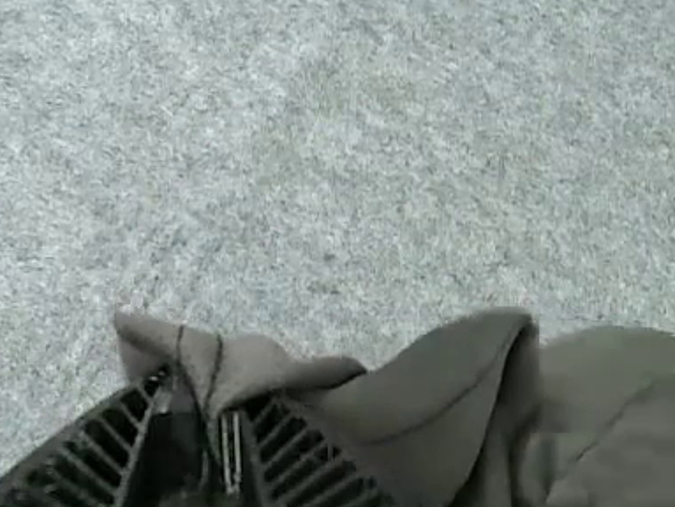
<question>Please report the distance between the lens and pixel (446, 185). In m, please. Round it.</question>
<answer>0.33</answer>
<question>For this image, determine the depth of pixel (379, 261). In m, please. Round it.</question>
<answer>0.31</answer>
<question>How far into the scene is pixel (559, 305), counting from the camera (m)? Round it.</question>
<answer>0.32</answer>
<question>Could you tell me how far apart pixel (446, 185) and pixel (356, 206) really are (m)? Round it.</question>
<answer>0.04</answer>
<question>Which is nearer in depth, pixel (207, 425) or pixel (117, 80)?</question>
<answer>pixel (207, 425)</answer>
